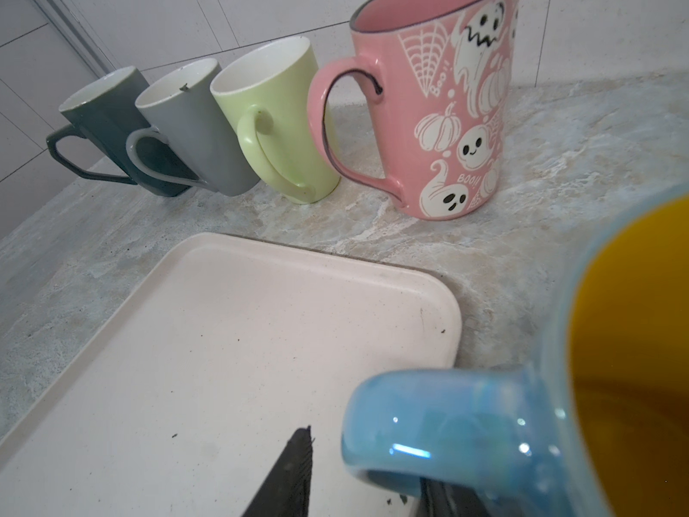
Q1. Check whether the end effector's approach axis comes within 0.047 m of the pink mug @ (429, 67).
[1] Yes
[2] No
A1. 2

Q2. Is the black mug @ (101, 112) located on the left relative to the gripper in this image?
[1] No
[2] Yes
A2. 2

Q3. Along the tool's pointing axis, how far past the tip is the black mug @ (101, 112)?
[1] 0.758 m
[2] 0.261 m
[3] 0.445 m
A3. 2

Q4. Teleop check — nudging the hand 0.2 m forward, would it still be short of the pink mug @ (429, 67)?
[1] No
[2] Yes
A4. 1

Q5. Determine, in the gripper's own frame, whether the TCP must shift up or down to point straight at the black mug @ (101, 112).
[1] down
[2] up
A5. 2

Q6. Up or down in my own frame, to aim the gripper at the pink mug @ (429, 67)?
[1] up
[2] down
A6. 1

